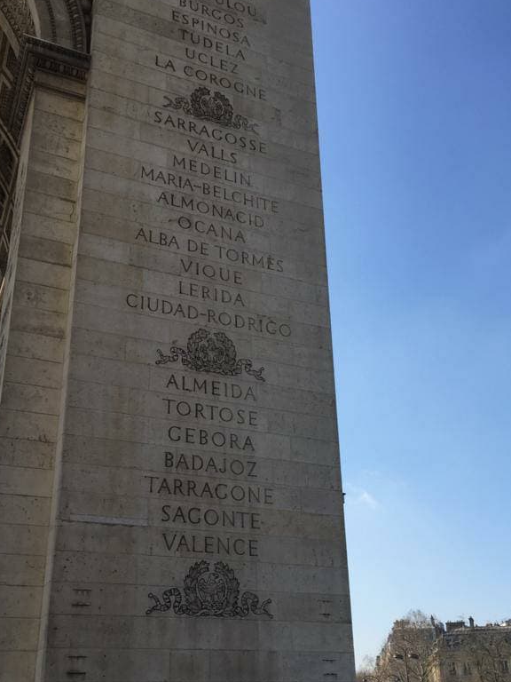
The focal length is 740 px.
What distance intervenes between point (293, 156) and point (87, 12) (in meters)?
5.67

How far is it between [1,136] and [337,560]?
620 inches

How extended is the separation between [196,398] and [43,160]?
228 inches

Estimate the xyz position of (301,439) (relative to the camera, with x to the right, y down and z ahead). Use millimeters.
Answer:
(917, 1969, 14833)

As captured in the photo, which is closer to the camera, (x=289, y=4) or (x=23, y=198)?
(x=23, y=198)

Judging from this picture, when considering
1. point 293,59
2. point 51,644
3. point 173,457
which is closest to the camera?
point 51,644

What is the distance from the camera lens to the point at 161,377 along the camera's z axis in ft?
45.7

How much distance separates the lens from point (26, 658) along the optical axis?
11.4 meters

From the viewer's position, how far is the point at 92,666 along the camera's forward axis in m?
11.2

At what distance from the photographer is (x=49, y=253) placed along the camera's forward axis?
1449cm

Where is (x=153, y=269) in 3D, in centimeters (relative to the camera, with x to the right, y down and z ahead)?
(-200, -140, 1475)

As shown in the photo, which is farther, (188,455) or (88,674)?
(188,455)

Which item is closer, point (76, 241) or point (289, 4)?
point (76, 241)

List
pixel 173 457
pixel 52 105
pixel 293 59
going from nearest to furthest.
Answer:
pixel 173 457 → pixel 52 105 → pixel 293 59

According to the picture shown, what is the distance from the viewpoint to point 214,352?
48.4 ft

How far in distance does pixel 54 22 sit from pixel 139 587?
12.2 metres

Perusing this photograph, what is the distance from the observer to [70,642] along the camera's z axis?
441 inches

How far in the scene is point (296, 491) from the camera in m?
14.3

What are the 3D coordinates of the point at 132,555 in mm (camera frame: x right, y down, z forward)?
(-2057, 3587, 12239)

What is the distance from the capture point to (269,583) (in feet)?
43.4

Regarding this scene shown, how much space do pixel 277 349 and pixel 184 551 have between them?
479 centimetres

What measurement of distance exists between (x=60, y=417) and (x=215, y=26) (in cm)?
1071

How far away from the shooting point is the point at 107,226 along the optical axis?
47.8 ft
